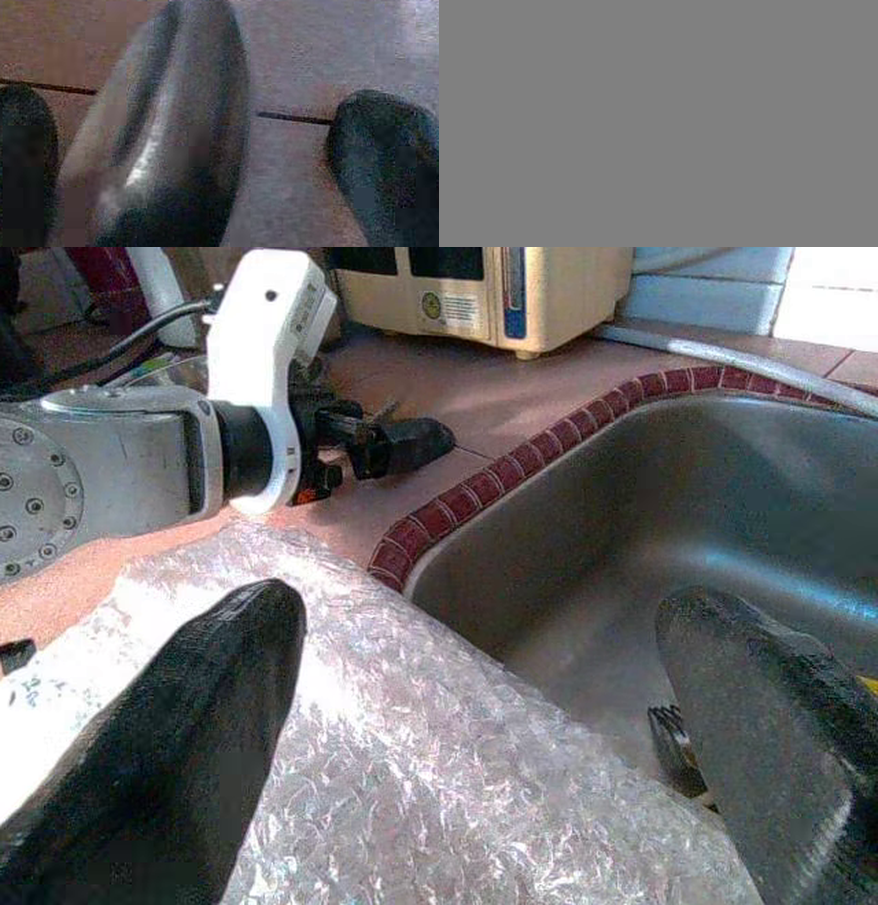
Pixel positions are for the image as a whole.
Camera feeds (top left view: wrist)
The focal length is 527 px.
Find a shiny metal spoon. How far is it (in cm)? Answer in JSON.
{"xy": [149, 184], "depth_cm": 7.9}
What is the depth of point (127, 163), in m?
0.08
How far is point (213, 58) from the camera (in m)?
0.09
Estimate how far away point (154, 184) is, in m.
0.08
